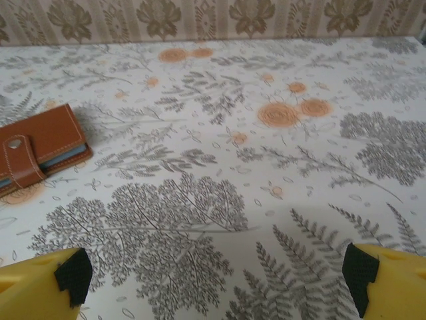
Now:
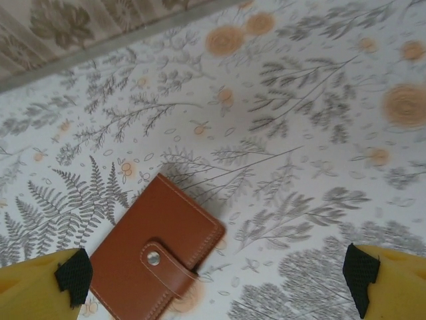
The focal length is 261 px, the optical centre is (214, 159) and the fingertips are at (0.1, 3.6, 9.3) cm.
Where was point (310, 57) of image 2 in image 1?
[225, 75]
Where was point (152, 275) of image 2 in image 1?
[3, 154]
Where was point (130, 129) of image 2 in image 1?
[72, 83]
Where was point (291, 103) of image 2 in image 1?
[195, 94]
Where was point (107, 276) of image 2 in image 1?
out of view
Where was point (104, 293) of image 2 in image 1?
out of view
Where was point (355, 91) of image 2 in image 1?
[245, 98]
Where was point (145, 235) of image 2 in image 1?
[22, 132]
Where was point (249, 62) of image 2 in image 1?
[181, 68]
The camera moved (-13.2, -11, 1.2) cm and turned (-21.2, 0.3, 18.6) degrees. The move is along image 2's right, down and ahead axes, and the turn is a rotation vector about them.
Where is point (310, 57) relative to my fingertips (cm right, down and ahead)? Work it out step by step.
Match in image 1: (225, 75)
Lens distortion: small
Without the rotation = (225, 75) rotated by (21.2, -0.3, -18.6) degrees = (174, -49)
Parallax in x = 174 − 310 = -136 px
Pixels from centre = 174 − 214 = -40 px
Depth = (focal length × move right − pixels from centre × move ahead) ÷ parallax = (261 × (-13.2) − (-40) × 1.2) ÷ (-136) = (-3445.2 − (-48)) ÷ (-136) = -3397.2 ÷ (-136) = 25.0 cm
Right of the camera = (x − centre x) × depth ÷ focal length = (310 − 214) × 25.0 ÷ 261 = 9.2 cm
Down from the camera = (y − centre y) × depth ÷ focal length = (57 − 159) × 25.0 ÷ 261 = -9.8 cm
Offset = (right, down, depth) − fingertips = (9.2, -9.8, 25.0) − (0.1, 3.6, 9.3) = (9.1, -13.4, 15.7) cm
If I closed now, would that point be between the fingertips? no
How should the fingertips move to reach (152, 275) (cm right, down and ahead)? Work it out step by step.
Match in image 1: (3, 154)
Lens distortion: small
Without the rotation = (3, 154) rotated by (21.2, -0.3, -18.6) degrees = (-11, 127)
Parallax in x = -11 − 152 = -163 px
Pixels from centre = -11 − 214 = -225 px
Depth = (focal length × move right − pixels from centre × move ahead) ÷ parallax = (261 × (-13.2) − (-225) × 1.2) ÷ (-163) = (-3445.2 − (-270)) ÷ (-163) = -3175.2 ÷ (-163) = 19.5 cm
Right of the camera = (x − centre x) × depth ÷ focal length = (152 − 214) × 19.5 ÷ 261 = -4.6 cm
Down from the camera = (y − centre y) × depth ÷ focal length = (275 − 159) × 19.5 ÷ 261 = 8.7 cm
Offset = (right, down, depth) − fingertips = (-4.6, 8.7, 19.5) − (0.1, 3.6, 9.3) = (-4.7, 5.1, 10.2) cm
If I closed now, would that point be between the fingertips? no
